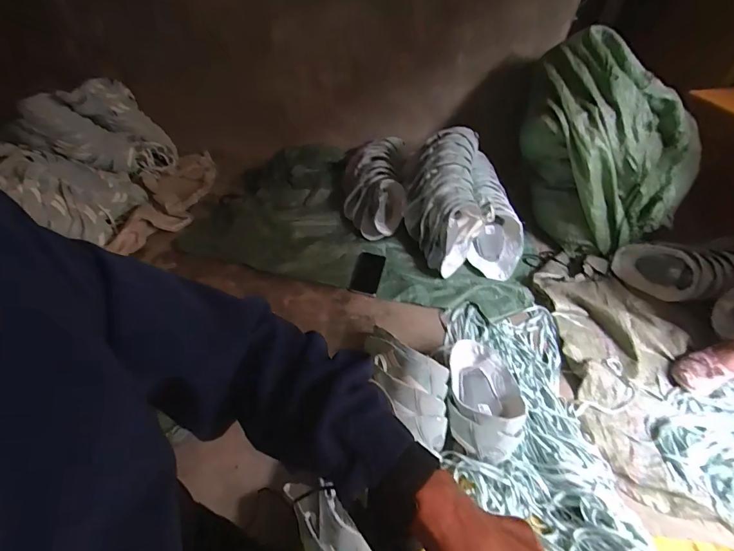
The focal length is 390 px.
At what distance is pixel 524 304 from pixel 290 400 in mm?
985

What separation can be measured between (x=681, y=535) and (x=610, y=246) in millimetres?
740

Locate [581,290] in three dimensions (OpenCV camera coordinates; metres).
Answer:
(0.629, 0.044, 1.150)

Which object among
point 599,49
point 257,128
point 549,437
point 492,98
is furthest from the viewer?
point 257,128

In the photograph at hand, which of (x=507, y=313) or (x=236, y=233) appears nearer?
(x=507, y=313)

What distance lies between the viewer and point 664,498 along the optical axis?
0.786m

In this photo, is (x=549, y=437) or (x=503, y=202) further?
(x=503, y=202)

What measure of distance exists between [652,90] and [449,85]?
1.933ft

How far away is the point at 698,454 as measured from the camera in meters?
0.828

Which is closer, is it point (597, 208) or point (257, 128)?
point (597, 208)

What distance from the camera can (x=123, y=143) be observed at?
51.46 inches

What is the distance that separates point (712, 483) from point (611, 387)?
24.1 centimetres

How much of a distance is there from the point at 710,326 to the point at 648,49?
3.954 feet

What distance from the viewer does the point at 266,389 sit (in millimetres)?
269

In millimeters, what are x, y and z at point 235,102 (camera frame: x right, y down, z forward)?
(-448, -590, 1331)

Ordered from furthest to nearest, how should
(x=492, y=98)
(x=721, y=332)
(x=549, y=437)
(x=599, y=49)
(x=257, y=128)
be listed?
(x=257, y=128), (x=492, y=98), (x=721, y=332), (x=599, y=49), (x=549, y=437)

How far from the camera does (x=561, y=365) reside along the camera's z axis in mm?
986

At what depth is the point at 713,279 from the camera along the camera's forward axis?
110.2cm

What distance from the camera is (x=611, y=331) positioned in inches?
42.07

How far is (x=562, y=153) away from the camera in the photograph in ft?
3.584

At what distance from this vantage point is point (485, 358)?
0.900 metres

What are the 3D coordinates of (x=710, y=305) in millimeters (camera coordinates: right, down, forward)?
(972, 85, 1108)

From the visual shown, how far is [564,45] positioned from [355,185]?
69.8 centimetres
